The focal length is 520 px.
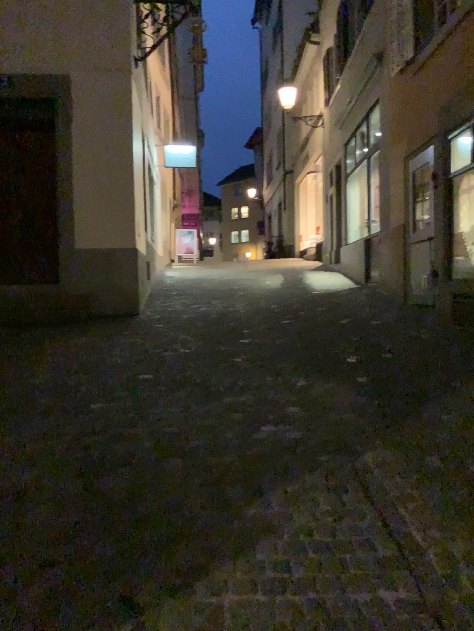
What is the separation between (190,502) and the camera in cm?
237

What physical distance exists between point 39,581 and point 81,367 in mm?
2634

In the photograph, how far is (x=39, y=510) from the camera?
2266 millimetres

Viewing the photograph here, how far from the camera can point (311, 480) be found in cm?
259

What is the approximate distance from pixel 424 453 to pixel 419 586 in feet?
3.63

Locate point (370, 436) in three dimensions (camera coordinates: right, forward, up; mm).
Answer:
(804, 3117, -765)

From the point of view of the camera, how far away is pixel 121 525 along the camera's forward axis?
218cm

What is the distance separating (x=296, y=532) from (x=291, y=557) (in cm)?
17

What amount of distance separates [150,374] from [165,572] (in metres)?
2.38

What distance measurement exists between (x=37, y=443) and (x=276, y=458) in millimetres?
1339

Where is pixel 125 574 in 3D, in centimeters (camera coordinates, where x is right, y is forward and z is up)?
(-40, 188, -96)

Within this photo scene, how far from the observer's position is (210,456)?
283cm

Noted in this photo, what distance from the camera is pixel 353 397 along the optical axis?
3803 millimetres

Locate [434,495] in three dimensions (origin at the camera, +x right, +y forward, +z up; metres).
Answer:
(0.93, 2.44, -0.88)

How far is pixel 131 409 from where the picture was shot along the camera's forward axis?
137 inches

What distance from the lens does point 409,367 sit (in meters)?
4.42

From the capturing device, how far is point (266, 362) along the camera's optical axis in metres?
4.66
